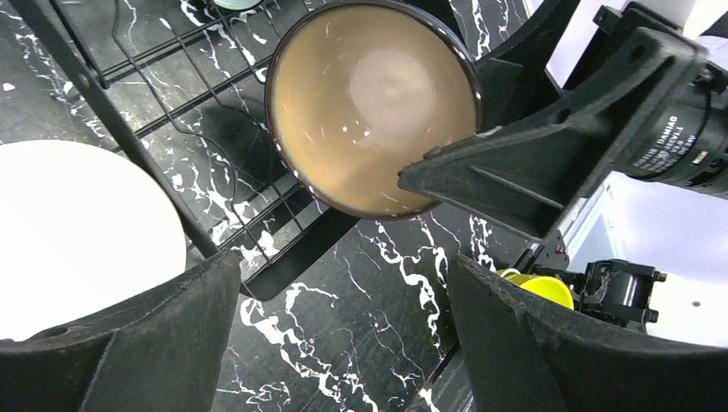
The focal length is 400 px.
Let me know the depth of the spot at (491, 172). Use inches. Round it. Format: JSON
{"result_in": 8}
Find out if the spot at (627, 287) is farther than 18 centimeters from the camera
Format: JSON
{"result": true}
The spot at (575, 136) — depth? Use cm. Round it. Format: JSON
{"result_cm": 18}
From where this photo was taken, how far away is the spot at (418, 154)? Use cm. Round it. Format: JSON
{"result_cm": 24}
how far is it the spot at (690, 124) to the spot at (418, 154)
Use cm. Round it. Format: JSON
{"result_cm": 13}
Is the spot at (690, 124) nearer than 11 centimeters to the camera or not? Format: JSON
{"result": false}
